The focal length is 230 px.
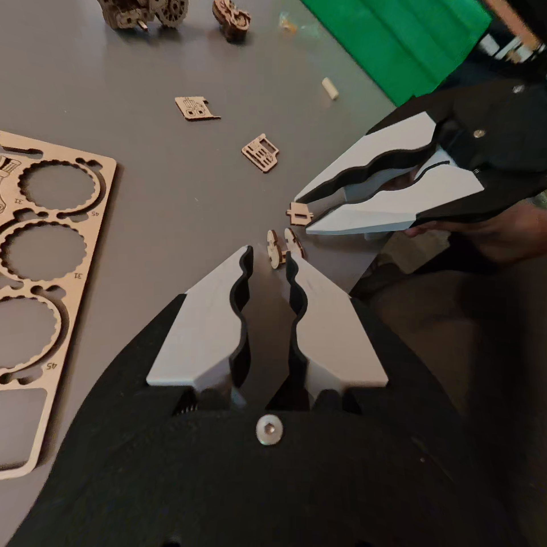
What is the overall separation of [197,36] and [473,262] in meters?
0.374

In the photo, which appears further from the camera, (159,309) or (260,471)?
(159,309)

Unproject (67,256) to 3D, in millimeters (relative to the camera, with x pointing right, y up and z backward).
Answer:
(-112, 9, -125)

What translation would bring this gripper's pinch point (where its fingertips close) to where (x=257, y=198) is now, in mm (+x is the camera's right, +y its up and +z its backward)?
(-14, 48, -39)

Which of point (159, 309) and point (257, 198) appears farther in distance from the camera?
point (257, 198)

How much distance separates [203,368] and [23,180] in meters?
0.156

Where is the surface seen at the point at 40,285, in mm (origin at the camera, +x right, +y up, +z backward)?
(-115, -6, -114)

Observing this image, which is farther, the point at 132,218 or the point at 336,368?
the point at 132,218

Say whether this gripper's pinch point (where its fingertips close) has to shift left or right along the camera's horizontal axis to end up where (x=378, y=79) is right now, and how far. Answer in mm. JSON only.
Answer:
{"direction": "right", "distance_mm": 163}

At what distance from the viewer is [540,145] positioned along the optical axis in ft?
0.429

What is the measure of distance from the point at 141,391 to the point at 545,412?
182mm

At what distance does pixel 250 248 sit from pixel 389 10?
15.85 inches

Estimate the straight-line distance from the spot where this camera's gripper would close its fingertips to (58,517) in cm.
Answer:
13.2

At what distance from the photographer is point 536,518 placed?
0.095m

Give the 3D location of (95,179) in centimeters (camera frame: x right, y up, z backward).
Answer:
(-10.9, 5.8, -14.1)

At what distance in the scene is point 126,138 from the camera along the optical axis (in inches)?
6.38

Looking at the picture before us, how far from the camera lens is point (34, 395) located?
0.337 feet

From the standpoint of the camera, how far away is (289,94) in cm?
25.9

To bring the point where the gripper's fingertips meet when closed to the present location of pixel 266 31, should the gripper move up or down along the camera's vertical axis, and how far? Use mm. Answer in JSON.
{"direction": "up", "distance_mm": 284}

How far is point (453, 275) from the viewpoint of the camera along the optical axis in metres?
0.227

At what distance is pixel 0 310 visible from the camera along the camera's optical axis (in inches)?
4.23

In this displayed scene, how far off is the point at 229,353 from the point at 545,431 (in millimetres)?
157

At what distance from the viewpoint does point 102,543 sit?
0.120 feet

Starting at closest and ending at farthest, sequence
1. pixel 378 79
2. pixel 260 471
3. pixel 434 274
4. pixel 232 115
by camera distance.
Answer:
pixel 260 471
pixel 232 115
pixel 434 274
pixel 378 79

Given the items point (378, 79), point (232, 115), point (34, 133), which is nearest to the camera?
point (34, 133)

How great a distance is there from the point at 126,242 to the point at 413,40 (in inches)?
17.08

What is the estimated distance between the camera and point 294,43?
0.987 ft
